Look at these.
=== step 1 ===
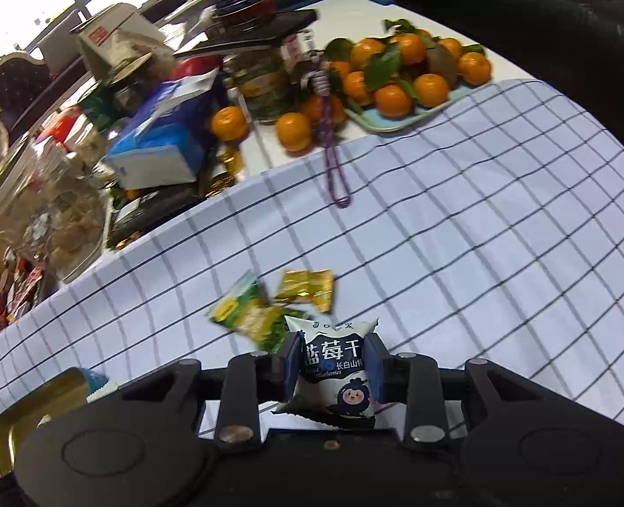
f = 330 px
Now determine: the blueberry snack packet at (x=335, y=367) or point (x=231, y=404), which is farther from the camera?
blueberry snack packet at (x=335, y=367)
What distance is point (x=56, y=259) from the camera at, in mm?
346
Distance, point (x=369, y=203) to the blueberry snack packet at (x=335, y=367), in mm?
185
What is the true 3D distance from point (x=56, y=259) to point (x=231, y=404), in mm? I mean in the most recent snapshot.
435
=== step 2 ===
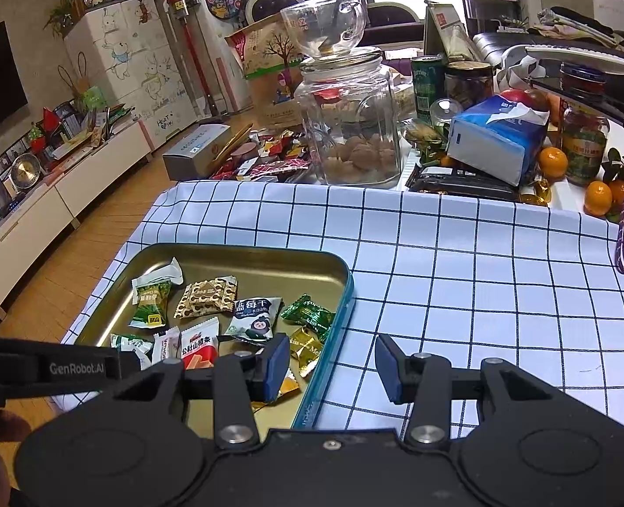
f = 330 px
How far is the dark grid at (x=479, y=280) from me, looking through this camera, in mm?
283
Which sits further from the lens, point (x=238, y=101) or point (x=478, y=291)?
point (x=238, y=101)
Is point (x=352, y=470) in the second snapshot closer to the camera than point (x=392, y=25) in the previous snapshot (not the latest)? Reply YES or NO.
YES.
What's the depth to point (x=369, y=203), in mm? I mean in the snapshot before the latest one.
286
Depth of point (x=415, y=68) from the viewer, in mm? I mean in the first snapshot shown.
314
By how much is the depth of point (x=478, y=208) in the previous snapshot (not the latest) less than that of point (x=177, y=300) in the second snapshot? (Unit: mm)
117
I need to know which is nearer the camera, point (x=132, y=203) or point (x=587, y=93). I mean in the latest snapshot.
point (x=587, y=93)
